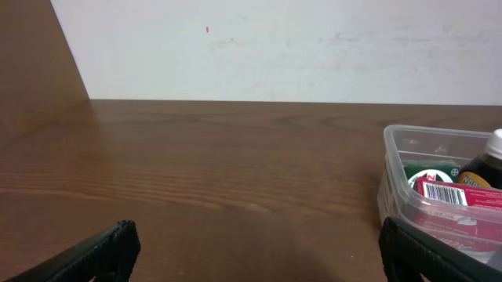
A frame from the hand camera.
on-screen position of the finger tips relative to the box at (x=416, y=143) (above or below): Below.
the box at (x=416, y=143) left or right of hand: Right.
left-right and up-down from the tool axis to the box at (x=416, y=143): 19 cm to the right, then 6 cm down.
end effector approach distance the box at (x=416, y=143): 20 cm.
